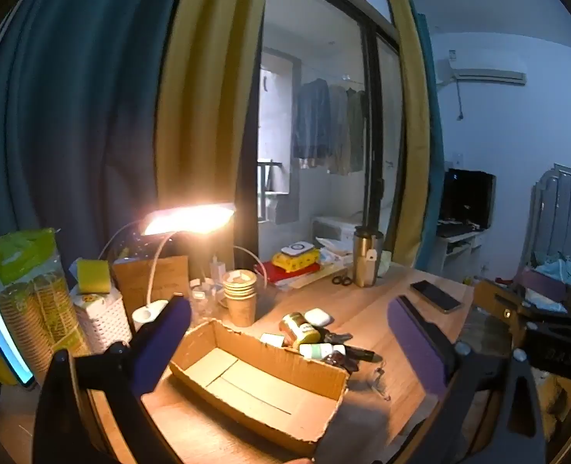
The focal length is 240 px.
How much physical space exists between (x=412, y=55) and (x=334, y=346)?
1.55m

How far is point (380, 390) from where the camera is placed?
1.060 ft

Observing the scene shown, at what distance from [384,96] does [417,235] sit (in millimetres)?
886

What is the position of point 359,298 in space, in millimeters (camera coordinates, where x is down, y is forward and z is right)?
(182, 616, 205)

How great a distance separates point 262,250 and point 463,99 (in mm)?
2261

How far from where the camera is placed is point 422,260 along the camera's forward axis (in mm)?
1202

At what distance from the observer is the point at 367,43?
3.452 ft

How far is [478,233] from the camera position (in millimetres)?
1183

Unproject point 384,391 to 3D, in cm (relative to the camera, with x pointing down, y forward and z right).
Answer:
(27.7, 31.9, 17.1)

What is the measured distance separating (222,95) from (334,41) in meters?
1.06

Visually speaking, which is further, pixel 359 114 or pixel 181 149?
pixel 359 114

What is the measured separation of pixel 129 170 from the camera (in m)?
0.41

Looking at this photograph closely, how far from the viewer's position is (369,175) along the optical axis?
4.148 feet

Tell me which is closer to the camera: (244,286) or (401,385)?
(401,385)

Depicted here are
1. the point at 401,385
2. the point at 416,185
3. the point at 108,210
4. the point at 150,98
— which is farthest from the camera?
the point at 416,185

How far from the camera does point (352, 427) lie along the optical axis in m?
0.26

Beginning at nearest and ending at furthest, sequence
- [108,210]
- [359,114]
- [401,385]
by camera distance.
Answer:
1. [401,385]
2. [108,210]
3. [359,114]

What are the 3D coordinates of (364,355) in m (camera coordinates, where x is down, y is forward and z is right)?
(0.234, 0.389, 0.150)

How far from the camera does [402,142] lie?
1.19m

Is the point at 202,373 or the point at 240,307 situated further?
the point at 240,307

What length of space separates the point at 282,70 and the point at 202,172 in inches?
35.65

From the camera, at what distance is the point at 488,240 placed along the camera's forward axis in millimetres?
1227

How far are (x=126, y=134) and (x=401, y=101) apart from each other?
4.925 ft
